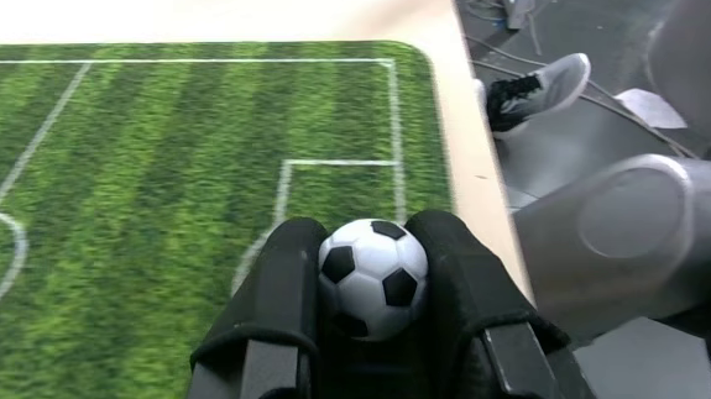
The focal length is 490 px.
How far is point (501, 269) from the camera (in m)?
0.07
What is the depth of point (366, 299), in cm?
7.8
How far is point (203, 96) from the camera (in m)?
0.17
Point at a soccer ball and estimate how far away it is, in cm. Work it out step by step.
Position in the image: (374, 261)
Endpoints: (373, 220), (373, 340)
Apparent size = 340 - 220 = 120 px
Physical size ≈ 2.0 cm
Distance from the camera = focal length × physical size / apparent size = 490 × 2.0 / 120 = 8.2 cm
